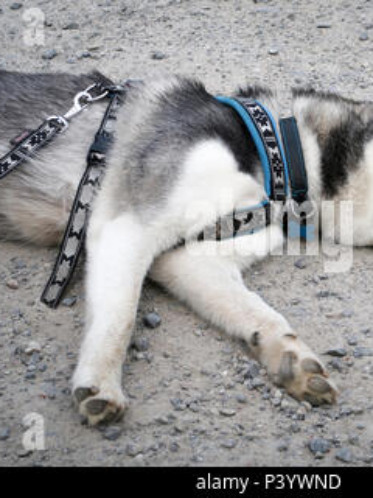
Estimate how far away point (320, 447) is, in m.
2.221
